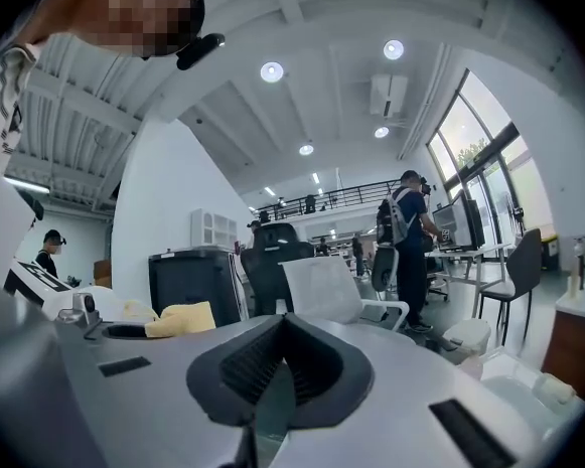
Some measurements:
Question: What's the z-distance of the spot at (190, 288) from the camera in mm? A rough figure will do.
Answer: It's about 840mm away.

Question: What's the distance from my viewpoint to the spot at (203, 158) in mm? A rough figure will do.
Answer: The depth is 2691mm.

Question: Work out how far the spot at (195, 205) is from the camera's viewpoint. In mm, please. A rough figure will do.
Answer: Its depth is about 2293mm.

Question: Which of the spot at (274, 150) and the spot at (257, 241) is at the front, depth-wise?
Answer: The spot at (257, 241), I think.

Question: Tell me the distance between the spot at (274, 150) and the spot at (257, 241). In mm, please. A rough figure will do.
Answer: roughly 5395mm

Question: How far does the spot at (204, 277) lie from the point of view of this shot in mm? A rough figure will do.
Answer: Approximately 892mm.

